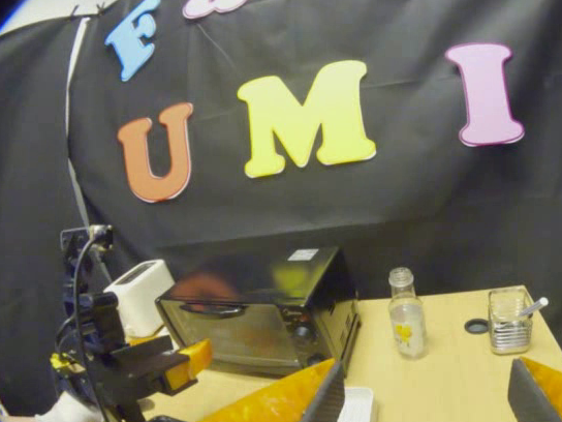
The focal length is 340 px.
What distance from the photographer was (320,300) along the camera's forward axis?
506 millimetres

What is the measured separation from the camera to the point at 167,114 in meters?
0.974

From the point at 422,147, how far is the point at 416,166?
0.053 meters

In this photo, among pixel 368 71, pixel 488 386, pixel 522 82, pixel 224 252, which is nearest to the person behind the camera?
pixel 488 386

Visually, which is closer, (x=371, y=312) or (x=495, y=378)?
(x=495, y=378)

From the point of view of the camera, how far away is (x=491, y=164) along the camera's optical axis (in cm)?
66.8

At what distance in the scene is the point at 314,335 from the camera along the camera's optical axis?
1.534 ft

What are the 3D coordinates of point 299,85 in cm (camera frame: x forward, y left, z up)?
(83.7, -2.1, 37.4)

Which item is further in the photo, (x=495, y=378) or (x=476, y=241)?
(x=476, y=241)

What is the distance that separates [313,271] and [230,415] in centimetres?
48.1

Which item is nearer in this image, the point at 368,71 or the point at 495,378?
the point at 495,378

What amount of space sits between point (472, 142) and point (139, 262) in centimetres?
116.7

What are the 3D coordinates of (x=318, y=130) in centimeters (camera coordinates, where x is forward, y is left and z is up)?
(84.0, -8.6, 23.2)

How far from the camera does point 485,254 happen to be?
0.713 m

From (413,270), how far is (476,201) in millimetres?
262

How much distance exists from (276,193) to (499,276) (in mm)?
649

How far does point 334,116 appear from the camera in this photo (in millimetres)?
814

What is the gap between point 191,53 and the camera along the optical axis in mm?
897

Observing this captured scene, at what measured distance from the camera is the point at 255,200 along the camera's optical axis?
930mm

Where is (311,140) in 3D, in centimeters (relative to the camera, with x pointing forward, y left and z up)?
(84.6, -6.9, 20.5)

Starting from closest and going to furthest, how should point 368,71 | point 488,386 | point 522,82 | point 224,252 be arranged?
point 488,386, point 522,82, point 368,71, point 224,252

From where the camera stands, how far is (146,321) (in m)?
0.859

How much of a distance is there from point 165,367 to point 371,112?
738 millimetres
